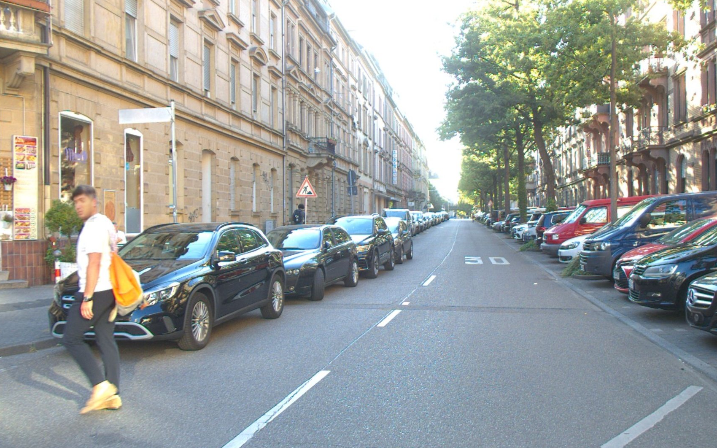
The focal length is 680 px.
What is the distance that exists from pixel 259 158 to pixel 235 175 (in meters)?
2.73

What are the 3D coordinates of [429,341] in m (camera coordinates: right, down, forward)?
(0.92, 1.44, 8.78)

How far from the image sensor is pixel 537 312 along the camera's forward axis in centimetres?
1159

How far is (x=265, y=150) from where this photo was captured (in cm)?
3174

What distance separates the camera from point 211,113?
25.1 m

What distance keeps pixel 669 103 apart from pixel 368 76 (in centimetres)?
3542

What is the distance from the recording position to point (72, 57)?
16210 mm

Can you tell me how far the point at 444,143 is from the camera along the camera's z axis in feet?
144

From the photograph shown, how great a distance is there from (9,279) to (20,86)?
12.5 ft

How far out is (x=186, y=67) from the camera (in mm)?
22595

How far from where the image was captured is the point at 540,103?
92.2 feet

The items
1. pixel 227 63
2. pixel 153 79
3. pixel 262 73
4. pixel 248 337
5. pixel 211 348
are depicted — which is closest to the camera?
pixel 211 348

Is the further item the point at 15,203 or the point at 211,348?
the point at 15,203

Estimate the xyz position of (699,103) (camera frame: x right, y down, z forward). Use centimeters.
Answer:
(1562, -527, 3095)

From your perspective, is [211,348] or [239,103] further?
[239,103]

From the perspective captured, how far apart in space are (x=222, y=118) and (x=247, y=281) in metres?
17.4

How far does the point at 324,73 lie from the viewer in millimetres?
44516

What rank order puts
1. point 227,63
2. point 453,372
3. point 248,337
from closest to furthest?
point 453,372
point 248,337
point 227,63

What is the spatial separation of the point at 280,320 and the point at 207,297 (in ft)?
8.07

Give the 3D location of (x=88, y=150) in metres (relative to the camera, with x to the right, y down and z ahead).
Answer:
(-6.80, -1.77, 17.22)

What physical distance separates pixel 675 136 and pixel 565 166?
3880 centimetres

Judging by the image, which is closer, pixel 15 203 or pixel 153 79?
pixel 15 203

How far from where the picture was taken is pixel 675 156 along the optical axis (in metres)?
34.6
